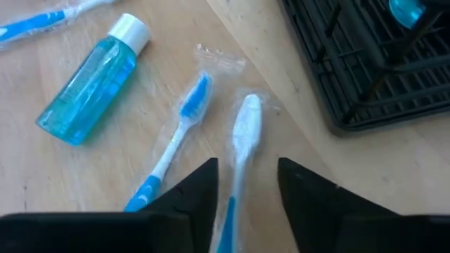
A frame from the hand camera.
### need to line up on the blue handle near x=144, y=196, how much each way
left 0.053 meters, down 0.019 meters

### Report the horizontal and vertical correction that brings the gripper in line with the blue-and-white toothbrush near x=24, y=28.
left 0.181 meters, up 0.067 meters

### Which way is the white cap, left or right of the gripper jaws?
left

### Camera frame question: should the TCP go up or down to point at the white cap?
up

